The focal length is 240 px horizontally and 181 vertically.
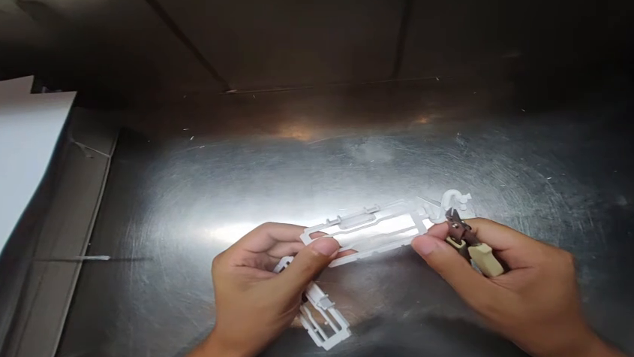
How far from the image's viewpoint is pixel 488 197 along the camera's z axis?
282 millimetres

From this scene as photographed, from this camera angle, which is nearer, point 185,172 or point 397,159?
point 397,159

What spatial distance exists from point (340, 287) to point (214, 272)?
0.522ft

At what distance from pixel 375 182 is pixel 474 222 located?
0.169 metres

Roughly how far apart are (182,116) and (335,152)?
25.7 cm

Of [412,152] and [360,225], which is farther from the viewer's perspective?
[412,152]

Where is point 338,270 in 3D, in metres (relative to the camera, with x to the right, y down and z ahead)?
(0.026, 0.147, 0.271)

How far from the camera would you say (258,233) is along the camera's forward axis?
0.584 feet

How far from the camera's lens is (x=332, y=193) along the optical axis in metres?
0.316

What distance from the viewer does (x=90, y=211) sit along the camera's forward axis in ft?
1.186

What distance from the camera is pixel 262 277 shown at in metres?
0.170

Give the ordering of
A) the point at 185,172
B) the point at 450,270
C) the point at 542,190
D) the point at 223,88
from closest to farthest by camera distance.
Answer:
1. the point at 450,270
2. the point at 542,190
3. the point at 185,172
4. the point at 223,88

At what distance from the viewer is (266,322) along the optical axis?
0.498 ft

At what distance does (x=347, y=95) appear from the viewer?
37.9cm

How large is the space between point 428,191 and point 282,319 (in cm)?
24.6

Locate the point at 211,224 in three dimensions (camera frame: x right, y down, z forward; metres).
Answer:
(-0.138, 0.082, 0.327)

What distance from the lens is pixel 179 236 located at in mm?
328

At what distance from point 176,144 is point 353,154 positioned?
0.269m

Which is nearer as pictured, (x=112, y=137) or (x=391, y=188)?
(x=391, y=188)

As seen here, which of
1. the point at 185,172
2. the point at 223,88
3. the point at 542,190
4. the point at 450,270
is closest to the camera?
the point at 450,270

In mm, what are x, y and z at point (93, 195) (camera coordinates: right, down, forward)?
(-308, 34, 368)

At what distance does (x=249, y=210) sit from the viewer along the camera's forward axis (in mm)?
326

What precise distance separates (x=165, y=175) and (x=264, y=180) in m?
0.152
